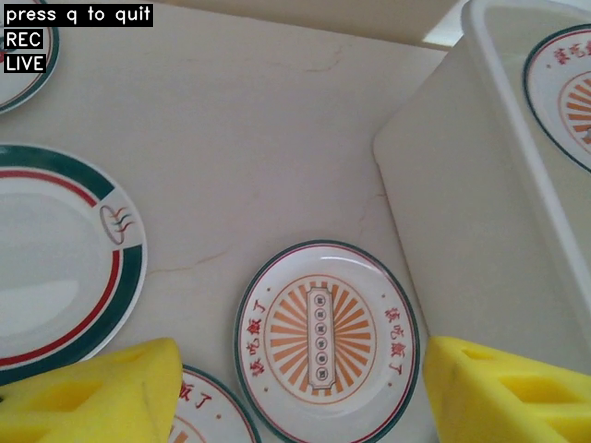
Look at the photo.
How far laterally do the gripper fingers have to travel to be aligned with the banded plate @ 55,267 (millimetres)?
183 mm to the left
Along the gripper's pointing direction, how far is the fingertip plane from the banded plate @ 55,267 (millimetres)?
158 mm
